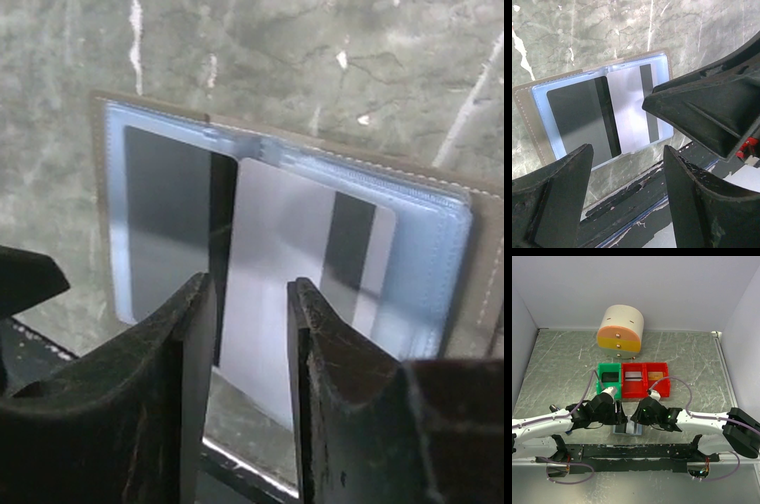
Prompt: Distance, the silvery credit card seen at (283, 235) to the dark credit card seen at (162, 217)? Roughly is fine.
Response: Around 6 centimeters

Prompt: what depth is the dark credit card seen at (162, 217) at
Roughly is fine.
Response: Around 21 centimeters

Prompt: Depth estimate for the point at (293, 498), please. Roughly is fine.
Response: Around 23 centimeters

